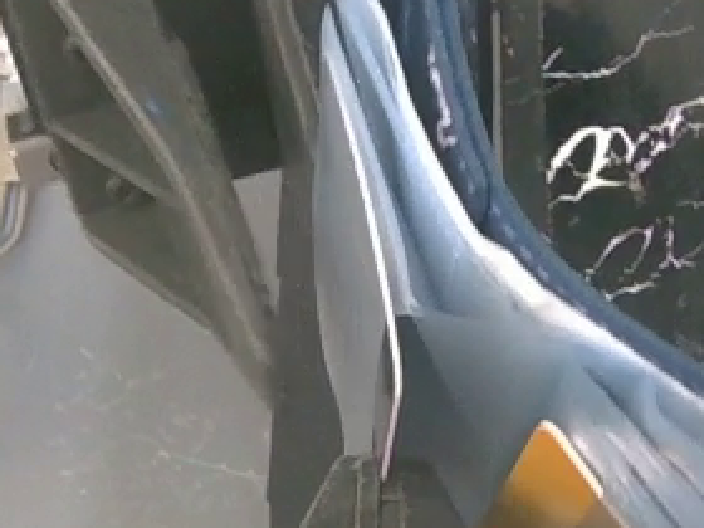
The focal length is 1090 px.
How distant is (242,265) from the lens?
0.569 ft

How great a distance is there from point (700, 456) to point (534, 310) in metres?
0.029

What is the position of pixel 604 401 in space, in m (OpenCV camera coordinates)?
(0.032, 0.018, 0.138)

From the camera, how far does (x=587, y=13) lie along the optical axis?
1.307 ft

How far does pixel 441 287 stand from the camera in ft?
0.502

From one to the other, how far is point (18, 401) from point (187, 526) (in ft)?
0.824

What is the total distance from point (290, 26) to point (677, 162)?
18.1 cm

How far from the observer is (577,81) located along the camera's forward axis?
1.278 ft

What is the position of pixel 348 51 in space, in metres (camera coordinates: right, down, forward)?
(0.000, -0.034, 0.179)

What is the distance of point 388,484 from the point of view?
0.127m

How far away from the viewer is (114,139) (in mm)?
197

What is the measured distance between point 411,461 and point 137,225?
0.095 metres

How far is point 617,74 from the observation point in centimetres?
37.5

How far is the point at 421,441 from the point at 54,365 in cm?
56.5

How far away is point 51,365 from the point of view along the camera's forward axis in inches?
26.74

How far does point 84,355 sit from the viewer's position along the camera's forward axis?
64.2 centimetres

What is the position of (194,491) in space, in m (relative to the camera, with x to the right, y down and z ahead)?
(-0.071, 0.104, 0.496)

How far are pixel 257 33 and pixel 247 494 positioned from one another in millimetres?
285
